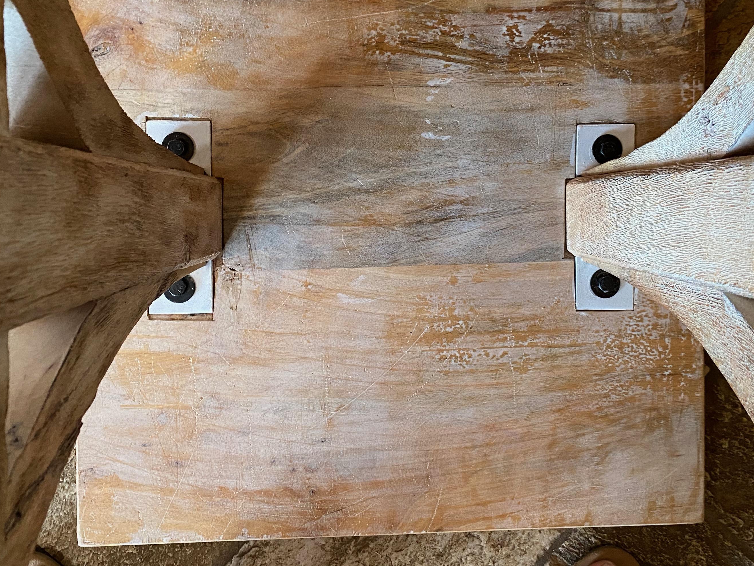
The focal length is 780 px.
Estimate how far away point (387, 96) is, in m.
0.68
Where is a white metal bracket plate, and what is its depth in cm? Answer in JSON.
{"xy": [206, 268], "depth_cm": 67.6}
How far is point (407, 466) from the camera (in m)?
0.70
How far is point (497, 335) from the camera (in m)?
0.70
